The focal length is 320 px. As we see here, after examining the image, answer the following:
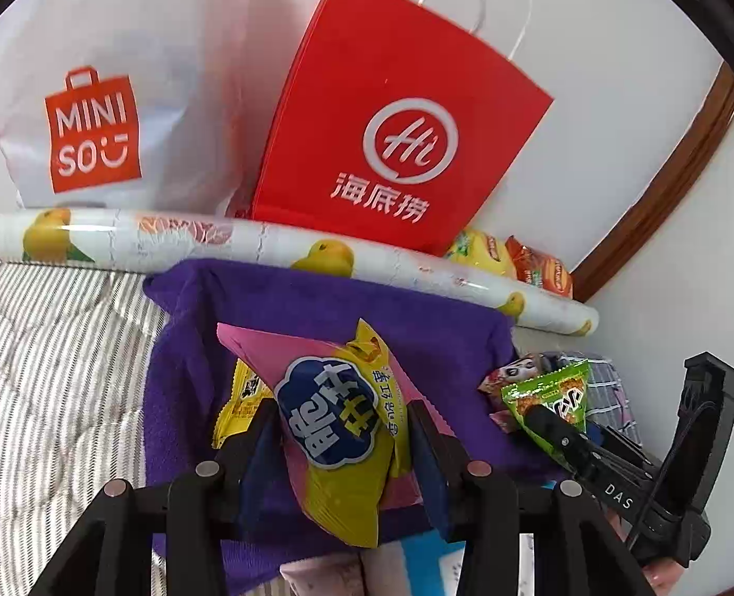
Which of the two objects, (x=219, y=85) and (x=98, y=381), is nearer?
(x=98, y=381)

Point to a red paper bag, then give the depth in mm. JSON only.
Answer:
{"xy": [390, 128], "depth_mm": 244}

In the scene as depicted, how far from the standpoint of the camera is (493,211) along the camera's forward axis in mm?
483

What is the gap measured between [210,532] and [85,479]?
16.2cm

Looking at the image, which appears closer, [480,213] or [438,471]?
[438,471]

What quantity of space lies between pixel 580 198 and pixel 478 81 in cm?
40.0

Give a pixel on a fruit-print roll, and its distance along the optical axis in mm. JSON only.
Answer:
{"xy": [252, 244], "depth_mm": 238}

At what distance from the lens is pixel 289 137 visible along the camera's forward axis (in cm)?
23.6

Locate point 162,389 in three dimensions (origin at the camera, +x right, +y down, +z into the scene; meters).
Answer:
(-0.110, 0.048, 0.143)

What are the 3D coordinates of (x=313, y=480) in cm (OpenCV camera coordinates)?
(-1.7, 6.1, 9.4)

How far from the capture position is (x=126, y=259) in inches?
7.95

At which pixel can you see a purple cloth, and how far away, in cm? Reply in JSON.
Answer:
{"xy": [294, 295], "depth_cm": 26.4}

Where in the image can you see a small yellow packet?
[243, 396]

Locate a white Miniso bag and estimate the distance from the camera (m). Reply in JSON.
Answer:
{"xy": [112, 109], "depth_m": 0.144}

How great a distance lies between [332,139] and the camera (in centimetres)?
24.5

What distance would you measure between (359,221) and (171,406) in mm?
238

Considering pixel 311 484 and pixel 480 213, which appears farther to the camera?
pixel 480 213

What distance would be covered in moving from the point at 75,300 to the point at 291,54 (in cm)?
30.7

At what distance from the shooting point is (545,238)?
21.76 inches

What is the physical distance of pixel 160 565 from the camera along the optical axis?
105 mm

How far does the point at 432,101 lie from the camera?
22.9 cm

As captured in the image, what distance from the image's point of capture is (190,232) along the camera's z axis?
8.47 inches
